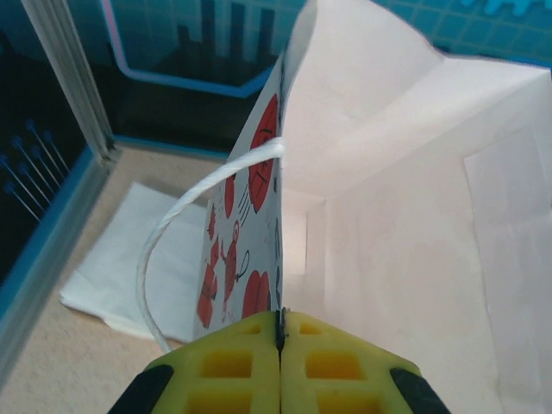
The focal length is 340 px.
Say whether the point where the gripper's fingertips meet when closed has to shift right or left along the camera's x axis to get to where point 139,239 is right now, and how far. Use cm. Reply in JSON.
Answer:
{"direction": "left", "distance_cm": 20.6}

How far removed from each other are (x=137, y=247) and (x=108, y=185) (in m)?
0.192

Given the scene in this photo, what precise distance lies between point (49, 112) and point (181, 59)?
0.236 metres

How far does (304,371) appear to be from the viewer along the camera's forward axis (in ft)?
0.204

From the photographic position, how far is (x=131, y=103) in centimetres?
63.4

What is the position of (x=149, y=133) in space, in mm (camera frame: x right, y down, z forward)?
(-261, -152, 692)

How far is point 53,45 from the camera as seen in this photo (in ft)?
1.674

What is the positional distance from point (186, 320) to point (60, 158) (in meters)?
0.390

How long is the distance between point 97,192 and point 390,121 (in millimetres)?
571

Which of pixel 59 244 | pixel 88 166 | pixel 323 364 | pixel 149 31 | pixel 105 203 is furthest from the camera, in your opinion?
pixel 88 166

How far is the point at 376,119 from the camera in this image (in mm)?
226

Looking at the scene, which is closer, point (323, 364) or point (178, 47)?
point (323, 364)

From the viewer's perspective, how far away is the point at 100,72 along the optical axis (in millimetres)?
585

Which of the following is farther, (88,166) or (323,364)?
(88,166)

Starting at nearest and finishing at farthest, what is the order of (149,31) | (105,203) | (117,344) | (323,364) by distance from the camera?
(323,364), (117,344), (149,31), (105,203)

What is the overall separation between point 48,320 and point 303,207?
408mm

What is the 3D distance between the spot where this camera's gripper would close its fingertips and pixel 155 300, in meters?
0.409

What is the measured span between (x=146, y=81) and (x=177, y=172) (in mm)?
173

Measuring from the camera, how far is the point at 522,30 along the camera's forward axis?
461mm

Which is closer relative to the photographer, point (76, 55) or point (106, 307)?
point (106, 307)

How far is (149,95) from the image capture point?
613mm

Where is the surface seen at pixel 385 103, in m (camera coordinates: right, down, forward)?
(0.069, -0.064, 0.208)

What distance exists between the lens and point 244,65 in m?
0.545

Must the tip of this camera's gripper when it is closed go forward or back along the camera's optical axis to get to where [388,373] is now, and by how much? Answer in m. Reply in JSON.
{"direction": "back", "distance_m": 0.032}

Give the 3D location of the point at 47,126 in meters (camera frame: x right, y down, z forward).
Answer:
(-0.378, -0.132, 0.549)

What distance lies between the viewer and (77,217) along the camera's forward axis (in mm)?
585

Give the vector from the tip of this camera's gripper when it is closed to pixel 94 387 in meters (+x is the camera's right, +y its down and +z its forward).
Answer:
(-0.241, 0.205, 0.345)
